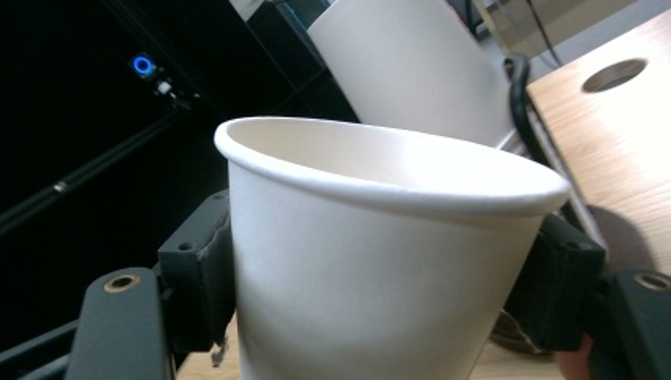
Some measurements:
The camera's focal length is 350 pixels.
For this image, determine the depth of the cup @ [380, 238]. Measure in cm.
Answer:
roughly 5.3 cm
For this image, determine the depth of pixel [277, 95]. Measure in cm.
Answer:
roughly 140.1 cm
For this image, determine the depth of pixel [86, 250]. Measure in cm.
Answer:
roughly 113.5 cm
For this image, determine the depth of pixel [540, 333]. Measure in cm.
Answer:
roughly 7.3 cm
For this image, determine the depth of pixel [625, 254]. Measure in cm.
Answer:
roughly 18.0 cm
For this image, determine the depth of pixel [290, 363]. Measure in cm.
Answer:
roughly 6.9 cm
